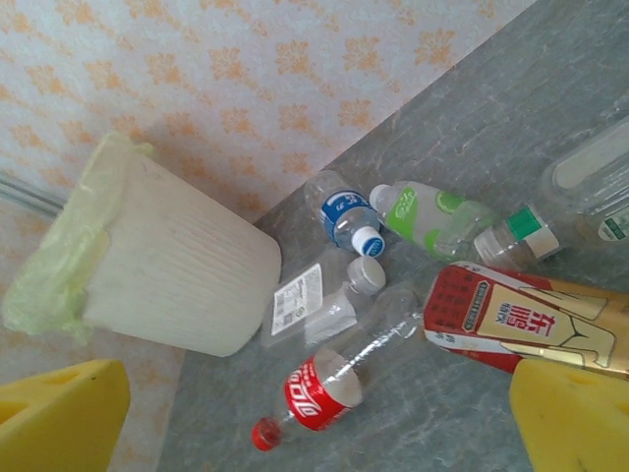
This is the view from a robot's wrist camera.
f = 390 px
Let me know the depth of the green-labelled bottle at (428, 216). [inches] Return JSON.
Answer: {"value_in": 13.2}
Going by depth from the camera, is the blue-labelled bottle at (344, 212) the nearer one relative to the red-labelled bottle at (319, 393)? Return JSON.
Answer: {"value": false}
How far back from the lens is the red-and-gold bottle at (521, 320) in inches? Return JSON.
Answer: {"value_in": 9.0}
